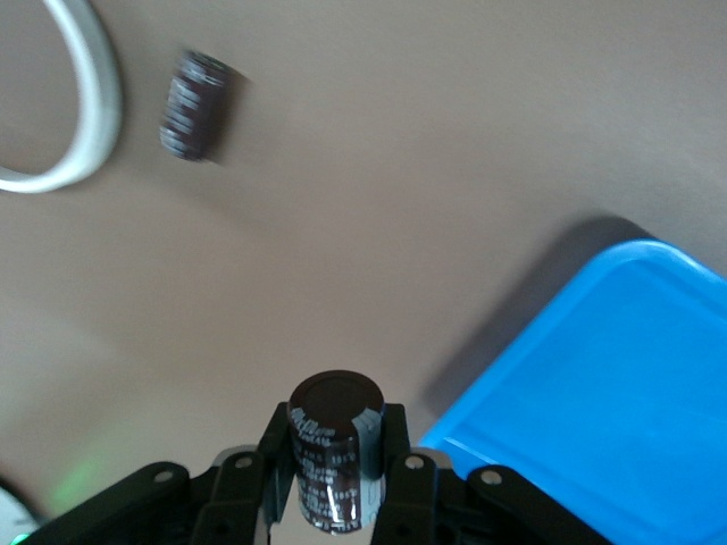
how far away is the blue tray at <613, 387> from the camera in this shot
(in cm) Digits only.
35.3

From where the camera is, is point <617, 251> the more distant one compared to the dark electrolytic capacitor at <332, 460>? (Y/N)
Y

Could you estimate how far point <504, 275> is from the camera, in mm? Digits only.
323

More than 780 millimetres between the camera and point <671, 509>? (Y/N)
N

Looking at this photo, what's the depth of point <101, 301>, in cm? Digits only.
37.9

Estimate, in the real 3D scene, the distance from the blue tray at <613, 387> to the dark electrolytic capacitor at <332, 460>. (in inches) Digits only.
12.2

